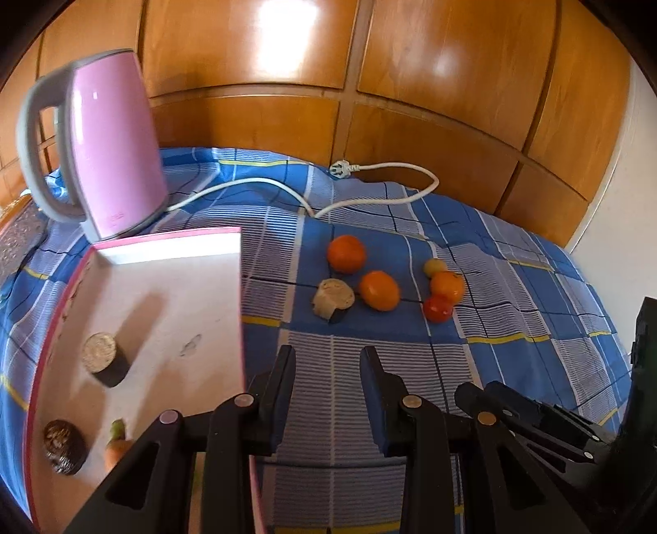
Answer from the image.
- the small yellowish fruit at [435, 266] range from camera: 0.268 meters
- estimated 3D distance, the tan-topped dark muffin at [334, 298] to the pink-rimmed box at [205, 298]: 0.111 meters
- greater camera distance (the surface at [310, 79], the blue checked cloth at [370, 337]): the surface at [310, 79]
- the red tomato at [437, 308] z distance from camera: 0.226 meters
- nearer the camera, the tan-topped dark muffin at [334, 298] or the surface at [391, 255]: the tan-topped dark muffin at [334, 298]
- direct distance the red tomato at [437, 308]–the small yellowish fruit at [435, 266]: 0.064 meters
